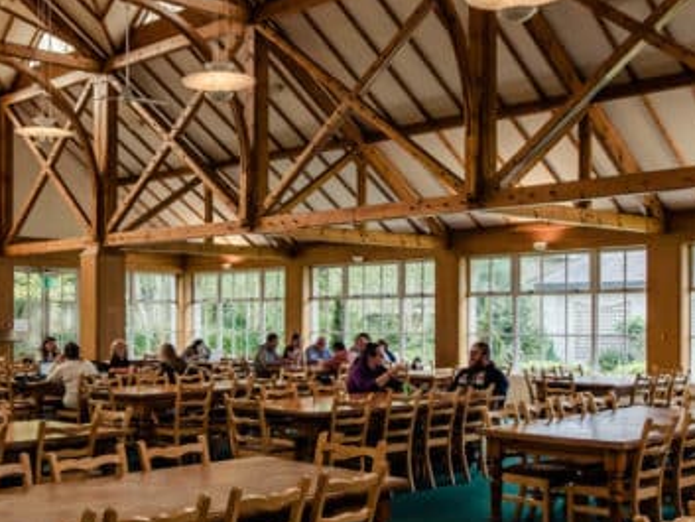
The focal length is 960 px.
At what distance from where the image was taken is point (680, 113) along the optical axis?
553 inches

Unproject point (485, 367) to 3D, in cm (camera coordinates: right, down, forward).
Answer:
(155, 123, 1132)

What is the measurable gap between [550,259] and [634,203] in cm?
222

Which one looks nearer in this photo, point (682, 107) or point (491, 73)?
point (491, 73)

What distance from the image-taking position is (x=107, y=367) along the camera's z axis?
47.2 feet

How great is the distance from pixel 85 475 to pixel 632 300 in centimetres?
1423

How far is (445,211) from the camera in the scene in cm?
1196

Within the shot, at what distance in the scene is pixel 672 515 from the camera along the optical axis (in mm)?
8225

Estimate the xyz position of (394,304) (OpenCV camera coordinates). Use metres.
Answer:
(0.97, 0.95, 20.93)

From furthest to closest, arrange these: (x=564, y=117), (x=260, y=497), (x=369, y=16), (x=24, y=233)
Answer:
(x=24, y=233)
(x=369, y=16)
(x=564, y=117)
(x=260, y=497)

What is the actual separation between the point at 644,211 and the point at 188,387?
9.53 metres

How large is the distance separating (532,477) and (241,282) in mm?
16650

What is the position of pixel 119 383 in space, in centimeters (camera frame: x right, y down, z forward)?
(-285, 152, 1168)

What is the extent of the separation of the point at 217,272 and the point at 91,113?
6.84 metres

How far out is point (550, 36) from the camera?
42.7 feet

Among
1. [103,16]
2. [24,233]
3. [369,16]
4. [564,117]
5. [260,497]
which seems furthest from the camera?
[24,233]

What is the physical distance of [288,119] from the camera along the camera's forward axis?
55.0 ft

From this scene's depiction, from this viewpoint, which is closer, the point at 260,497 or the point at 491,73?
the point at 260,497

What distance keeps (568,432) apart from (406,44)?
792 centimetres

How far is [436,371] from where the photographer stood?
16.5 m

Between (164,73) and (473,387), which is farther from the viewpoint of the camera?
(164,73)

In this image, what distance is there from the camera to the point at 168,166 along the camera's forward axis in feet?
63.0

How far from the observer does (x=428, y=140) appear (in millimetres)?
16091
